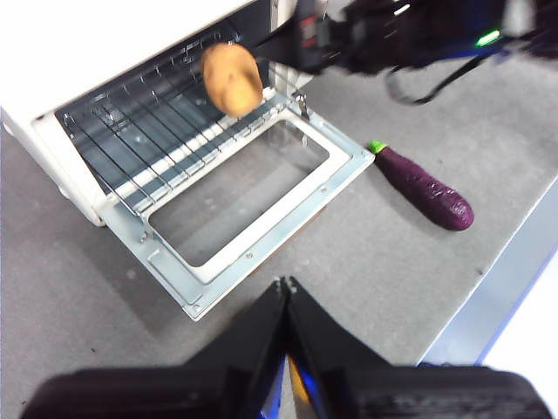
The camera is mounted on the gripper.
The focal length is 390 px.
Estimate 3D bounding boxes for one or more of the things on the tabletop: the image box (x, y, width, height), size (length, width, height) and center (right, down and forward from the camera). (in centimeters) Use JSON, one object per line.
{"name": "purple eggplant", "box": [369, 141, 105, 89], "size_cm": [16.0, 3.6, 3.8], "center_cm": [17.4, -3.0, 50.9]}

